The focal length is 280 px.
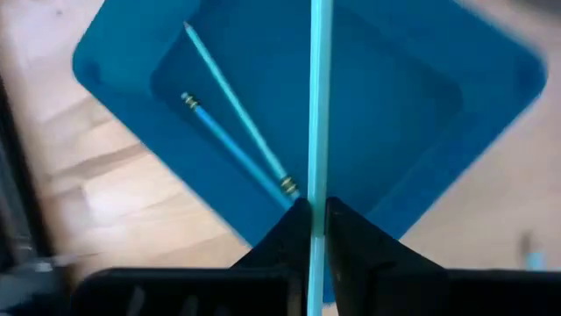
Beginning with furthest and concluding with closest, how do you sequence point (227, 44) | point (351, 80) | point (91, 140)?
point (91, 140) → point (227, 44) → point (351, 80)

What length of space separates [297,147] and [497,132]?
13.6 cm

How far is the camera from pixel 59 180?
299 mm

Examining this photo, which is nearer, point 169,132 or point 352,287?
point 352,287

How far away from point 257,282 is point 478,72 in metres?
0.211

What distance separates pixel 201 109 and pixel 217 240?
120 millimetres

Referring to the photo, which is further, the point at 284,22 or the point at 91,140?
the point at 91,140

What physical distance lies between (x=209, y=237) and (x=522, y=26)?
29.9 cm

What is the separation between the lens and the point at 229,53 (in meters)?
0.251

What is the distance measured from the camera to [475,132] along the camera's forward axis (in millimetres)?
178

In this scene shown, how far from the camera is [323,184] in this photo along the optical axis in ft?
0.333

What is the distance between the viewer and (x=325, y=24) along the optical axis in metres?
0.090

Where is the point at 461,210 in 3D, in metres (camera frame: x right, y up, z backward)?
(0.136, -0.038, -0.215)

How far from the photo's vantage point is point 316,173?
0.100m

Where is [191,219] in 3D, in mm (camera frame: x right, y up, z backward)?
(-86, -54, -265)

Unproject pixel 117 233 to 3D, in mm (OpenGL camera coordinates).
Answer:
(-168, -74, -285)

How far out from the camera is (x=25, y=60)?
30.3cm

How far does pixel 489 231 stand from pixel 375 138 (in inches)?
4.28

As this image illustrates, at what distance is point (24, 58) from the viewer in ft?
0.995

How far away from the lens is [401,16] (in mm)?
191

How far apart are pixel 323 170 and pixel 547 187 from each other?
0.203 m

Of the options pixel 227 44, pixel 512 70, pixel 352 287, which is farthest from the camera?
pixel 227 44

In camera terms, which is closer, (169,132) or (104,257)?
(169,132)
